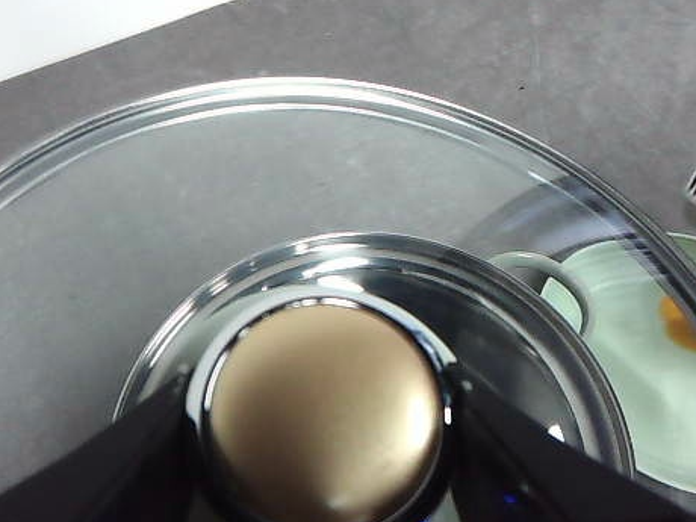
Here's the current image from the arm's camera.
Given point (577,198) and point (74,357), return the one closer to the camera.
point (577,198)
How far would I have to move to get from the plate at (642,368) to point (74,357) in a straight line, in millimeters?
approximately 396 mm
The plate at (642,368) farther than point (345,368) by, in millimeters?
approximately 361 mm
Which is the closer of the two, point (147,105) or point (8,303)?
point (147,105)
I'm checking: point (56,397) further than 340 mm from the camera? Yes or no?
yes
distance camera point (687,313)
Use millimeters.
approximately 188 mm
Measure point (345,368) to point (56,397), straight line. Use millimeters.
approximately 423 mm
